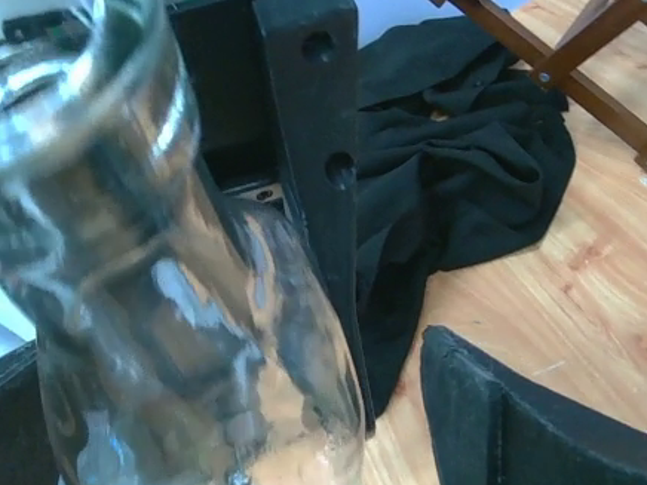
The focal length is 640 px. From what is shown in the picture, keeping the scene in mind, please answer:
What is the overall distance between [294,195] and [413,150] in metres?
0.385

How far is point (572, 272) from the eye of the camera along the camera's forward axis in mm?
482

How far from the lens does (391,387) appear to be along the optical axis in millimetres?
470

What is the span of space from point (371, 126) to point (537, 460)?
51.9 centimetres

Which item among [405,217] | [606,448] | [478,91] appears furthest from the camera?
[478,91]

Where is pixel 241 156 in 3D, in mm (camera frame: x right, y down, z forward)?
(-24, -25, 184)

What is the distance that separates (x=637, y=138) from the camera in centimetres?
50.2

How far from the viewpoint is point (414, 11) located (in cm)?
72.7

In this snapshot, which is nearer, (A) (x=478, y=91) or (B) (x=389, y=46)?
(A) (x=478, y=91)

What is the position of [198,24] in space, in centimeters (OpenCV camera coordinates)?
(-2.8, -4.9, 14.3)

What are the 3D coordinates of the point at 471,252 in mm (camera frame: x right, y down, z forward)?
(115, 9, 514)

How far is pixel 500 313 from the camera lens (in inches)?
19.02

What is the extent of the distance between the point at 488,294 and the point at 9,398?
0.431 metres

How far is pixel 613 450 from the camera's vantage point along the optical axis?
7.9cm

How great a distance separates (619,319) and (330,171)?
35.1 cm

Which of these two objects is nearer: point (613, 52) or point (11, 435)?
point (11, 435)

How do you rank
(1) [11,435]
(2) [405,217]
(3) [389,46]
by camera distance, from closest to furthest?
(1) [11,435], (2) [405,217], (3) [389,46]

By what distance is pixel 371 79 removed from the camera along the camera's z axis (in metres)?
0.646

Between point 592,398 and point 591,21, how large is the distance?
245 millimetres

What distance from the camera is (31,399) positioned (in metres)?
0.114

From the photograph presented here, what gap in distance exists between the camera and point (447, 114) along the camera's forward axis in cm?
60.9

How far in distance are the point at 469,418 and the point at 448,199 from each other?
0.418m

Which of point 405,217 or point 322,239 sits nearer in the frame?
point 322,239
